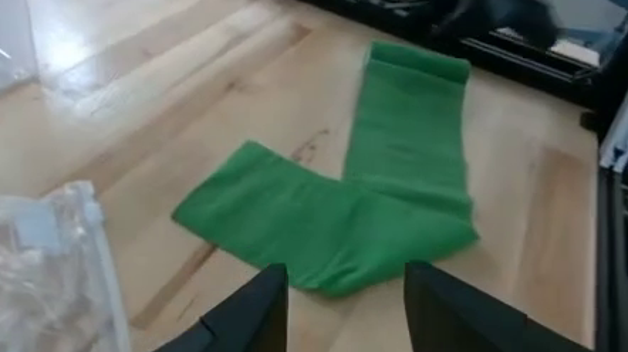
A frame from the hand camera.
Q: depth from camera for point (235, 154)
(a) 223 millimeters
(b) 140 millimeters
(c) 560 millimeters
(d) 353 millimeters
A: d
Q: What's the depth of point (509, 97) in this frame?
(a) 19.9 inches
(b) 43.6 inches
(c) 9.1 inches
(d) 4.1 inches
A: a
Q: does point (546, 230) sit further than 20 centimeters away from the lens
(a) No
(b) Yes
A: b
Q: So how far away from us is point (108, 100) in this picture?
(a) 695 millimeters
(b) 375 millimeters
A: b
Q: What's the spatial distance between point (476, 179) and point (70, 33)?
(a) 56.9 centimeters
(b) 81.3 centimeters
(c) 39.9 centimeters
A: c
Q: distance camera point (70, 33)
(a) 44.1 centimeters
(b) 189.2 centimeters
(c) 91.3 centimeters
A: a
